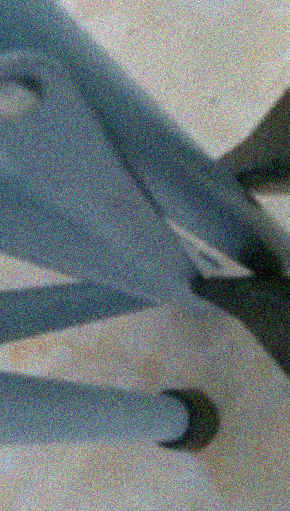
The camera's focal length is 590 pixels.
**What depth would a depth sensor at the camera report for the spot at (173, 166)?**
About 0.093 m.

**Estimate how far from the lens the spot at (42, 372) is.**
About 0.229 m.

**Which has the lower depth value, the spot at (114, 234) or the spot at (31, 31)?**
The spot at (31, 31).

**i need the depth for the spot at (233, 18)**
About 0.228 m.

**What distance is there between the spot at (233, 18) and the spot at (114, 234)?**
About 0.163 m.

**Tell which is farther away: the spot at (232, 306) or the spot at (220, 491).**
The spot at (220, 491).

